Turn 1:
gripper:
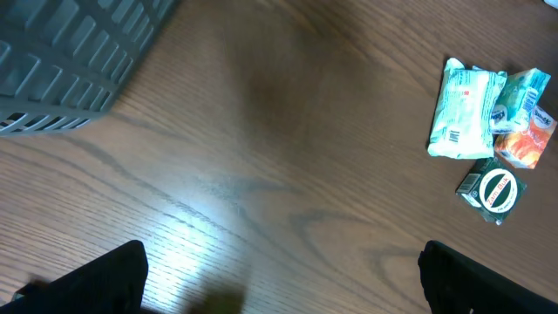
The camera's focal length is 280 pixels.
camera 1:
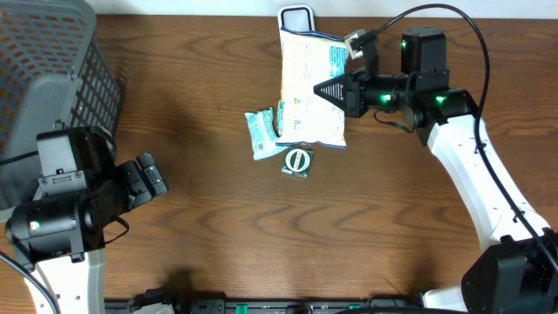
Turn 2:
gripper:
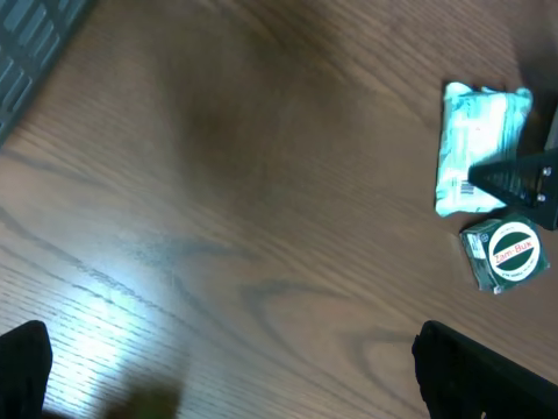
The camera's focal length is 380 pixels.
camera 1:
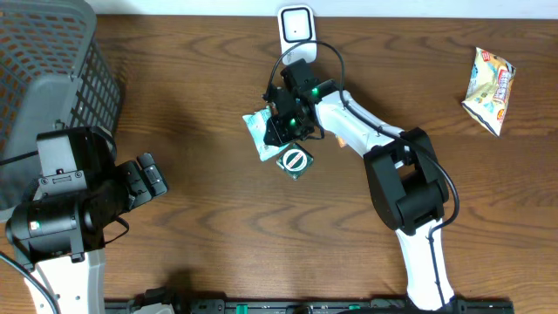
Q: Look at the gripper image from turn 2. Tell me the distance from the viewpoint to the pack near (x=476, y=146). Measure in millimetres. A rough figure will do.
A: 354 millimeters
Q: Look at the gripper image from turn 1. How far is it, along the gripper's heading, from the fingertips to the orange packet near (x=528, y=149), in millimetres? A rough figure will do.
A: 253 millimeters
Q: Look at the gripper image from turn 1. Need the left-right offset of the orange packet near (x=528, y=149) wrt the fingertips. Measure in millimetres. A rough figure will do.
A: Right: 313 millimeters
